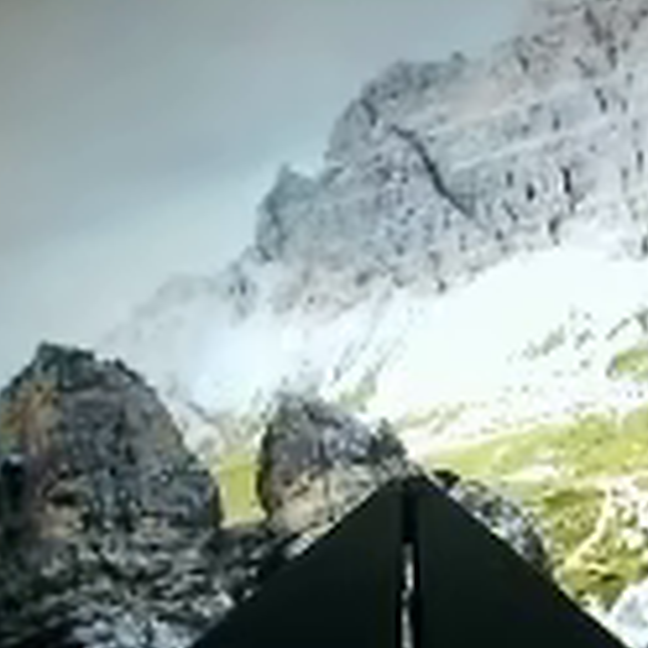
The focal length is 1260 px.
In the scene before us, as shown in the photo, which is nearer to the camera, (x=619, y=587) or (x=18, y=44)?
(x=619, y=587)

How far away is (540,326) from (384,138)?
163 mm

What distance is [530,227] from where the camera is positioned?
2.322 ft

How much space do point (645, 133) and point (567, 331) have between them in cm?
12.8

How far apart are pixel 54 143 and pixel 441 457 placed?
35.9 centimetres

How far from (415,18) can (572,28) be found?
4.01 inches

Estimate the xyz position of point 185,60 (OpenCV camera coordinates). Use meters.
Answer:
(-0.093, -0.177, 0.843)

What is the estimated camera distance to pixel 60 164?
33.11 inches

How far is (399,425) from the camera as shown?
68.5 cm

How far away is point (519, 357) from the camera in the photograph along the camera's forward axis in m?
0.678

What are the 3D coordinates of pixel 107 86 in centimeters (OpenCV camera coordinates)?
(-14.7, -16.2, 85.6)

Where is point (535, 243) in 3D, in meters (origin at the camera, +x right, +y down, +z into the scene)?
(0.119, -0.046, 0.703)

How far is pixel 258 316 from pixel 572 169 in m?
0.201

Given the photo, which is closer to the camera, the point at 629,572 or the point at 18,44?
the point at 629,572

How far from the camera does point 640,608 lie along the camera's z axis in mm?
597

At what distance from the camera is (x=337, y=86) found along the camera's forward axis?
31.20 inches

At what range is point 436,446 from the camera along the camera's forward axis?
67.4cm

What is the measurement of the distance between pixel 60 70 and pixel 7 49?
5.3cm

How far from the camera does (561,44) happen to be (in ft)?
2.459

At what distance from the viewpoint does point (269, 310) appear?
743 millimetres
